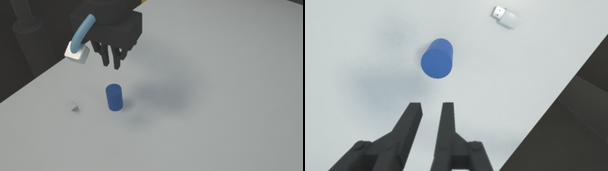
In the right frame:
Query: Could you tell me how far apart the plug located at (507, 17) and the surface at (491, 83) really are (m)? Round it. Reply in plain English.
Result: The distance of the plug located at (507, 17) from the surface at (491, 83) is about 0.10m.
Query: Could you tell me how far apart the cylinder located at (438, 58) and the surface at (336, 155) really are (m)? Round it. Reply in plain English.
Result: The distance of the cylinder located at (438, 58) from the surface at (336, 155) is about 0.40m.
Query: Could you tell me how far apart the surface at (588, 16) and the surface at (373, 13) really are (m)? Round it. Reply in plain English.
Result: The distance of the surface at (588, 16) from the surface at (373, 13) is about 0.29m.
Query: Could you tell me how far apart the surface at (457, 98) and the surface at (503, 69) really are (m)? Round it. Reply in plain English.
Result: The distance of the surface at (457, 98) from the surface at (503, 69) is about 0.09m.
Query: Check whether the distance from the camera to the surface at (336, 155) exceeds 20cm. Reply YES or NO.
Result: YES
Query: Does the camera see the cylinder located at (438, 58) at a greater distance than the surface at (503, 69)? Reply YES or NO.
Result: NO
